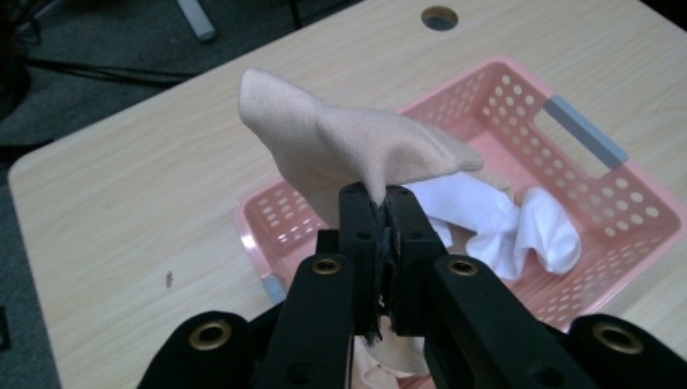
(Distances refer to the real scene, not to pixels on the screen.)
Q1. dist point [42, 367] to point [417, 106]?
A1. 1132 millimeters

Q2. Point [533, 78] to point [336, 83], how far?
A2. 217 millimeters

Q3. How far is point [294, 261] away from point [219, 193]?
A3. 112 millimeters

Q4. What is the distance between the camera and point [417, 106]?
A4. 318 millimeters

Q5. Which has the lower depth value, point [336, 83] or point [42, 367]?
A5. point [336, 83]

Q6. Who is nearer to the camera, point [533, 78] or point [36, 68]?
A6. point [533, 78]

Q7. How far away from the viewer does point [294, 261] sit?
A7. 337 millimeters

Q8. What's the depth to point [219, 193]?
A8. 372 millimeters

